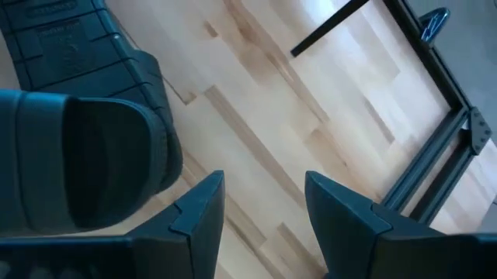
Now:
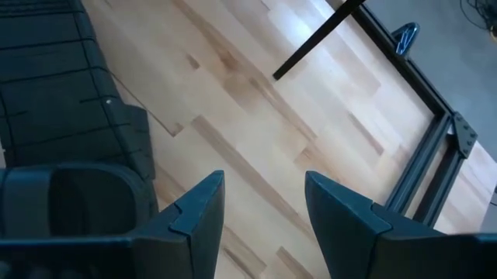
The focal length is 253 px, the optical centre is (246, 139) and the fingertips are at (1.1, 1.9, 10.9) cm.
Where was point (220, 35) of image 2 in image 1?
[241, 4]
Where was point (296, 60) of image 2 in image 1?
[316, 37]
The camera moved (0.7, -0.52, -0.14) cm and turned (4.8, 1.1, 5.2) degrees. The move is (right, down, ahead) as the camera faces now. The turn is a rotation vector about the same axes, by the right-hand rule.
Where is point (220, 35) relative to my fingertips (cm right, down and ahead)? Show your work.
Same point in image 1: (241, 4)
Lens distortion: small
Corrected for the turn = (241, 4) rotated by (-4.8, -1.1, -5.2) degrees = (226, 31)
Parallax in x = 226 - 220 = 6 px, too small to triangulate
Estimated depth: about 32.5 cm
Right of the camera = (x - centre x) * depth / focal length = (220 - 246) * 32.5 / 253 = -3.3 cm
Down from the camera = (y - centre y) * depth / focal length = (35 - 139) * 32.5 / 253 = -13.4 cm
Offset = (right, down, depth) - fingertips = (-3.3, -13.4, 32.5) - (1.1, 1.9, 10.9) = (-4.4, -15.3, 21.6) cm
Is that point where the fingertips would close? no
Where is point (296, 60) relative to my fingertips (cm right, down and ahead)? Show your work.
Same point in image 1: (316, 37)
Lens distortion: small
Corrected for the turn = (316, 37) rotated by (-4.8, -1.1, -5.2) degrees = (301, 56)
Parallax in x = 301 - 296 = 5 px, too small to triangulate
Estimated depth: about 33.9 cm
Right of the camera = (x - centre x) * depth / focal length = (296 - 246) * 33.9 / 253 = 6.7 cm
Down from the camera = (y - centre y) * depth / focal length = (60 - 139) * 33.9 / 253 = -10.6 cm
Offset = (right, down, depth) - fingertips = (6.7, -10.6, 33.9) - (1.1, 1.9, 10.9) = (5.6, -12.5, 23.0) cm
Is that point where the fingertips would close? no
